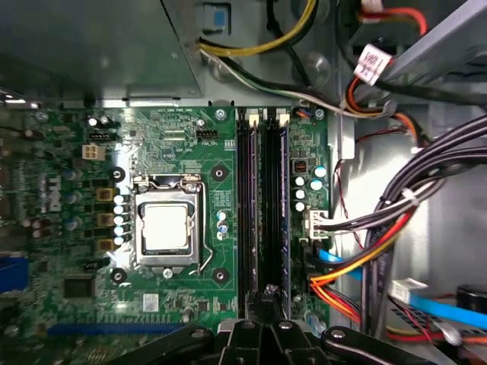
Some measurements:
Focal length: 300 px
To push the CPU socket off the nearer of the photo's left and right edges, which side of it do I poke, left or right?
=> right
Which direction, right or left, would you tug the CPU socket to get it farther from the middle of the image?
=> left
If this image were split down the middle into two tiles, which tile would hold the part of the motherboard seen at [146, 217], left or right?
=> left
